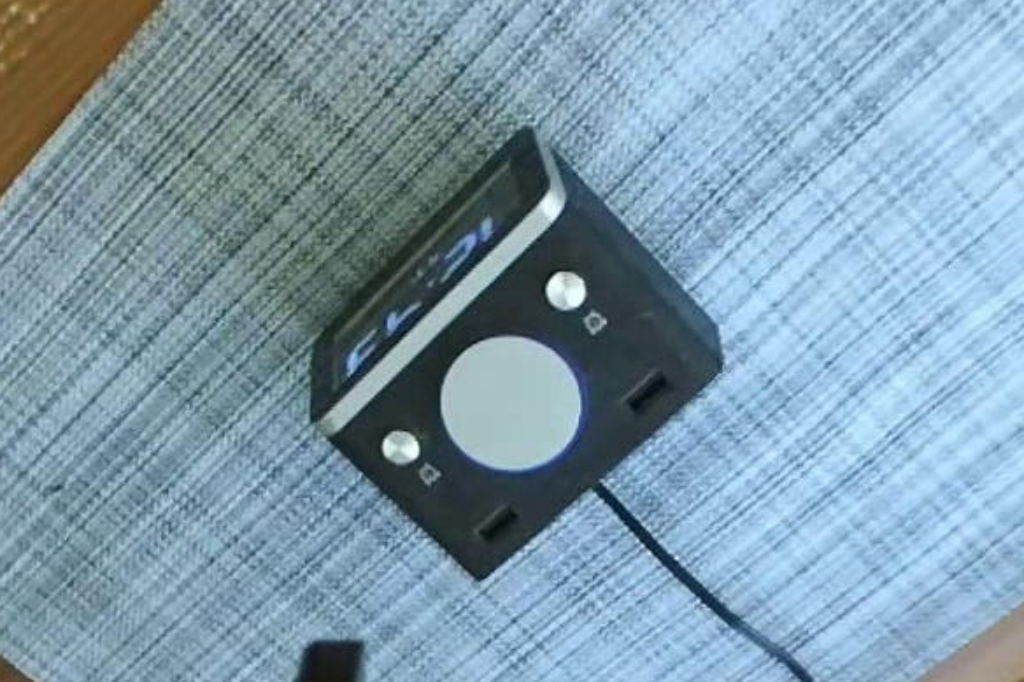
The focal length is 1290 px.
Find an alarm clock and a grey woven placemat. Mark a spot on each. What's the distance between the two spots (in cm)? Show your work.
Alarm clock: pixel (467, 409), depth ≈ 35.6 cm
Grey woven placemat: pixel (99, 372), depth ≈ 43.0 cm
Gap in the image plane ≈ 12.5 cm
Depth gap = 43.0 - 35.6 = 7.4 cm
Straight-line distance = sqrt(gap in the image plane^2 + depth gap^2) = sqrt(12.5^2 + 7.4^2) = 14.5 cm
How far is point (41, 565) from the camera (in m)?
0.463
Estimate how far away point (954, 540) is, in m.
0.432
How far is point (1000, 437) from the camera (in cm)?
41.7
